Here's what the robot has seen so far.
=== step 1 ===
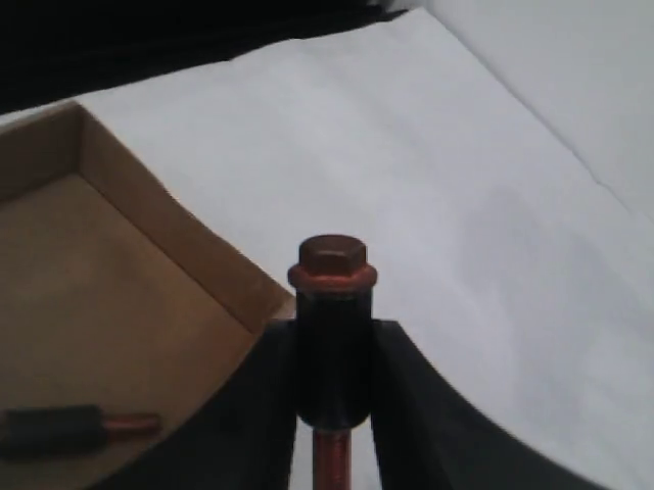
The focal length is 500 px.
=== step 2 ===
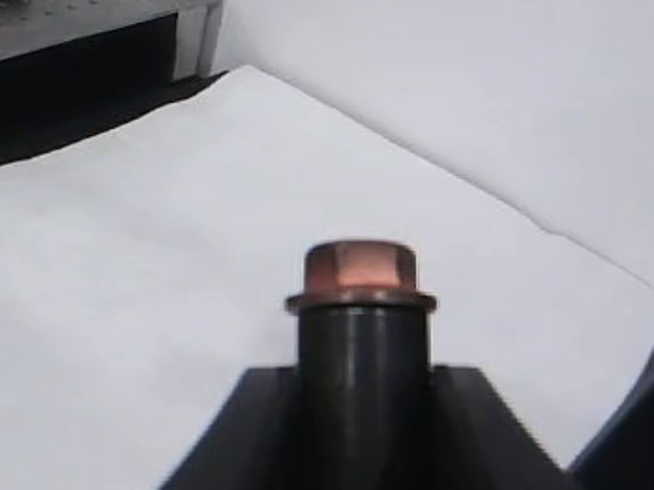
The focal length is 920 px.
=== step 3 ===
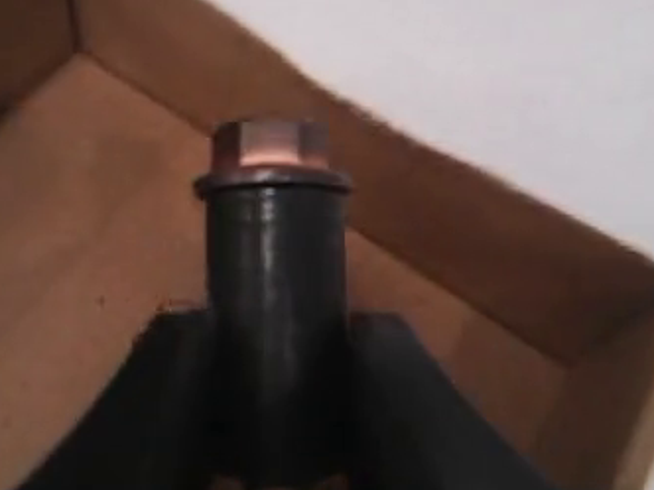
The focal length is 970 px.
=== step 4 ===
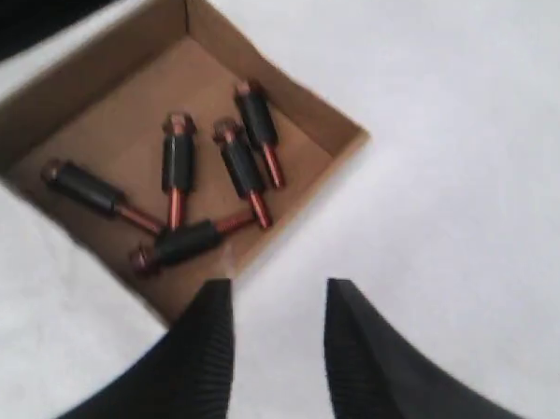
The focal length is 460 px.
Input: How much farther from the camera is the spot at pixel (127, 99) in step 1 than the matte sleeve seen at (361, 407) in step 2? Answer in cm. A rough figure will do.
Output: 23 cm.
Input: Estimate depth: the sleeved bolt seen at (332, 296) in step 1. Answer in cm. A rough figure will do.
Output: Around 10 cm.
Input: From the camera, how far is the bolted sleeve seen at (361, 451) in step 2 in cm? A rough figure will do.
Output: Around 11 cm.
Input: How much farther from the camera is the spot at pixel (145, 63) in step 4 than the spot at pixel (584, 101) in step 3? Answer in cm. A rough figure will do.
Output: 11 cm.
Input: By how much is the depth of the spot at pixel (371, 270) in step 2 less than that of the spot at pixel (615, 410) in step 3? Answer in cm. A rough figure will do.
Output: 5 cm.
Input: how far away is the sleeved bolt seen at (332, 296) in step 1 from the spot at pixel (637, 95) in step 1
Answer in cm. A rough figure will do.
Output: Around 59 cm.
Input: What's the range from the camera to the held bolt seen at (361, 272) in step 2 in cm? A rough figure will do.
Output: Around 11 cm.
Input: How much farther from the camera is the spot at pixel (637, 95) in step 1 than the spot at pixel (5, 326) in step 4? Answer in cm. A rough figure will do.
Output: 31 cm.
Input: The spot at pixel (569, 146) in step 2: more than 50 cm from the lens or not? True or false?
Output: True.
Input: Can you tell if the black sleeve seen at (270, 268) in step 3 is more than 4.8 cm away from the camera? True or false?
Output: True.
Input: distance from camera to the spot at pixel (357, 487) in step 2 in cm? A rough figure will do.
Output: Around 11 cm.
